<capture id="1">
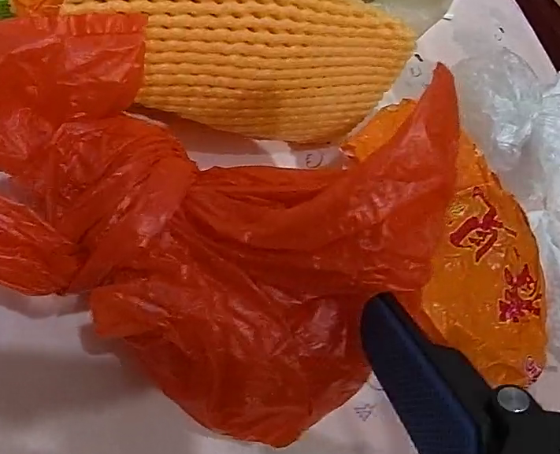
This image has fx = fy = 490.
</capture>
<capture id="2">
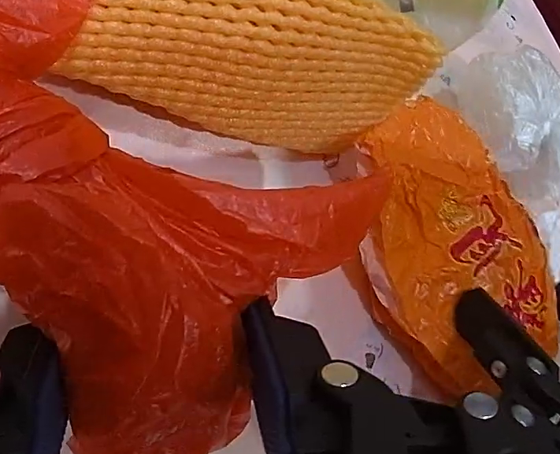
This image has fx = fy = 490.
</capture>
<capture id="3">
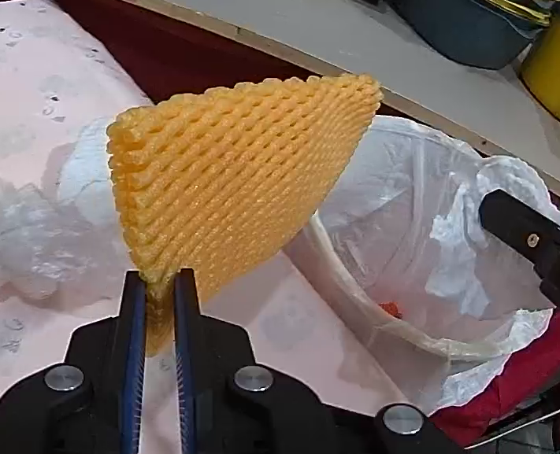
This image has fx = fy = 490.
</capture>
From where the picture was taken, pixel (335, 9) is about 21.7 in away.
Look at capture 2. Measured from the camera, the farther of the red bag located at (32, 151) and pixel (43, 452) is the red bag located at (32, 151).
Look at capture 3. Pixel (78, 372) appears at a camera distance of 3.0 in.
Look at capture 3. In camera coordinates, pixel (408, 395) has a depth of 13.1 in.
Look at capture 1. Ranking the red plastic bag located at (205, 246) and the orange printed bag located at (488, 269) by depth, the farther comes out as the orange printed bag.
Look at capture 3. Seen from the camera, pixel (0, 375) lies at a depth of 8.3 in.
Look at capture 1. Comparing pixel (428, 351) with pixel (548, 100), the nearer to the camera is pixel (428, 351).
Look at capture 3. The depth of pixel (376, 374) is 11.4 in.
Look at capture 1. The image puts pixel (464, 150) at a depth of 8.3 in.
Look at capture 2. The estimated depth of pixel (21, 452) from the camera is 2.4 in.
